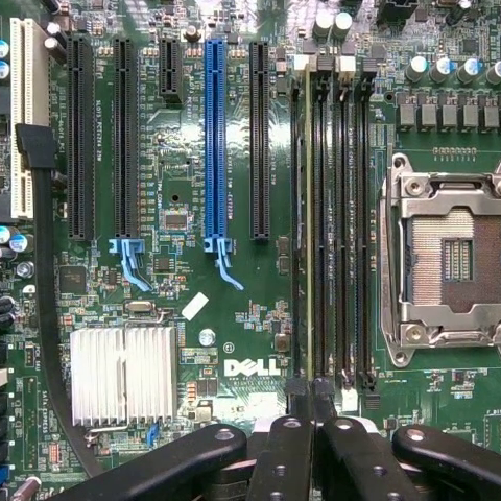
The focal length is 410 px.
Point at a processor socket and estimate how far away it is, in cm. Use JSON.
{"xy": [455, 230], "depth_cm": 19.8}
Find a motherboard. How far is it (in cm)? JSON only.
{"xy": [290, 190], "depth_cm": 19.5}
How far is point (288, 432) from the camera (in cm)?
10.5
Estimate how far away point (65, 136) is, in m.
0.189
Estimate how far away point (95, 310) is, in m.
0.189
